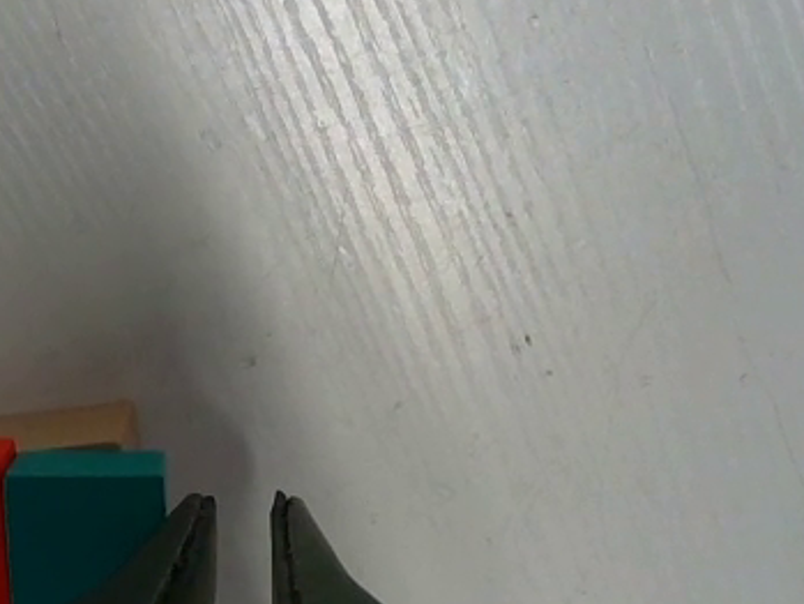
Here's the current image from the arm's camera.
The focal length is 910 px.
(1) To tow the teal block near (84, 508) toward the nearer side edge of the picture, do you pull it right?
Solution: no
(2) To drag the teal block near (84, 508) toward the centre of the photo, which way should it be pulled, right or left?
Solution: right
